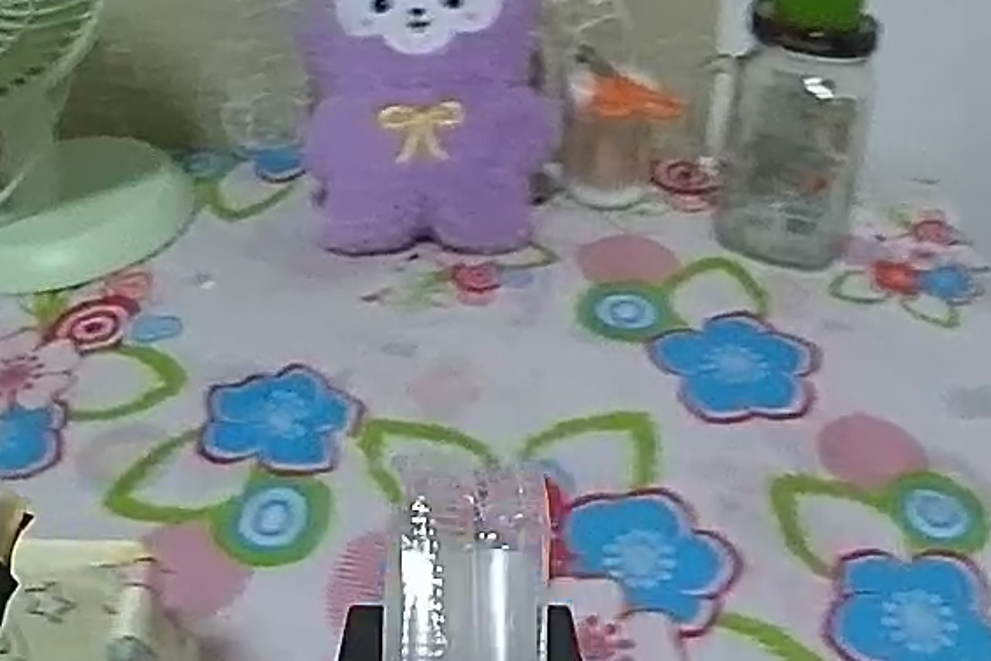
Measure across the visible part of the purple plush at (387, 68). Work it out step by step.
Real size ≈ 12.6 cm
Endpoints: (309, 72), (531, 61)
Apparent size = √((531 - 309)² + (72 - 61)²) = 222 px
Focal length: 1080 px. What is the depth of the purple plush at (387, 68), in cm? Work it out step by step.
Depth = focal length · real size / apparent size = 1080 · 12.6 / 222 = 61.3 cm
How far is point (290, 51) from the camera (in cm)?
69.5
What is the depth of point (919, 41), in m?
0.659
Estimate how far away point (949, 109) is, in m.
0.683
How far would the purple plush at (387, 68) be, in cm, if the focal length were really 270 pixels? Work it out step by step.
Depth = focal length · real size / apparent size = 270 · 12.6 / 222 = 15.3 cm
